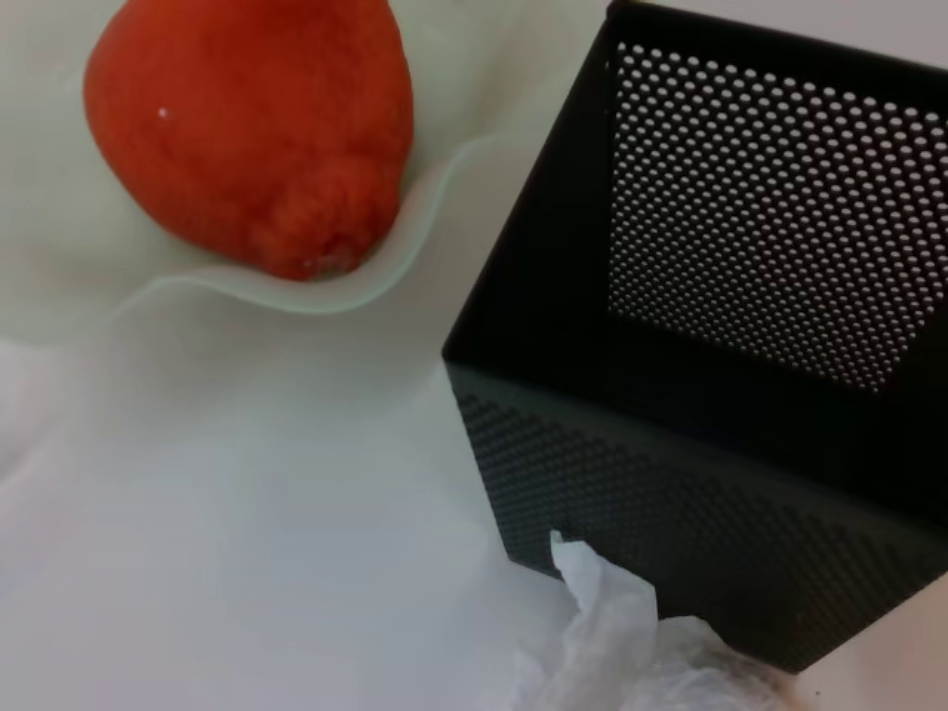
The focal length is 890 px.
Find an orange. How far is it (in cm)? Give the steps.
Pixel: (254, 125)
Opposite edges: (95, 140), (411, 140)
Size in pixels = 411 - 95 = 316 px
True size: about 8.0 cm
Depth = focal length * true size / size in pixels = 890 * 8.0 / 316 = 22.5 cm
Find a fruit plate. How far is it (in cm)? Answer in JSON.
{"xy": [319, 296], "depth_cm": 19.9}
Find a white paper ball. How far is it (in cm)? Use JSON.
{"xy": [615, 652], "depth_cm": 18.8}
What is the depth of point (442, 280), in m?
0.255
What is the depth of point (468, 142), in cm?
26.4
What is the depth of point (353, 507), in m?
0.228
